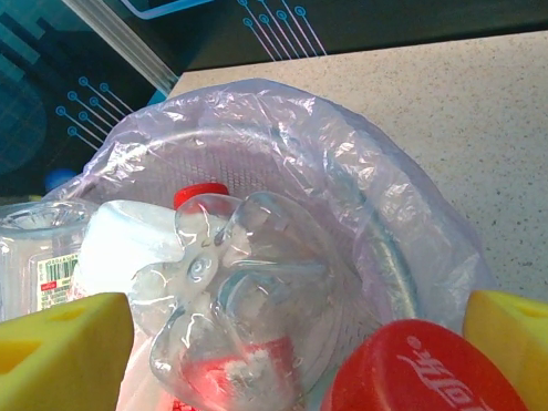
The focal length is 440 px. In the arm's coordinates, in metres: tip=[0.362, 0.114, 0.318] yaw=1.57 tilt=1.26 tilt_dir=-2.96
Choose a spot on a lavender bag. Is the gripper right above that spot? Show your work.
Lavender bag: at (379, 181)
Spot straight below the gripper: below the picture
Gap right in the picture ~ 0.018 m
Gap up in the picture ~ 0.043 m
Picture right, in the arm's axes = (cos(yaw), sin(yaw)) = (cos(1.57), sin(1.57)) = (0.001, 1.000)
Picture up, in the arm's axes = (-sin(yaw), cos(yaw)) = (-1.000, 0.001)
Move = gap right * picture right + gap up * picture up = 0.018 * (0.001, 1.000) + 0.043 * (-1.000, 0.001) = (-0.043, 0.018) m
New position = tip + move = (0.362, 0.114) + (-0.043, 0.018) = (0.319, 0.132) m
Length of the move = sqrt((-0.043)**2 + 0.018**2) = 0.047 m
Lined up (within 0.02 m)? 0.047 >= 0.02, so no
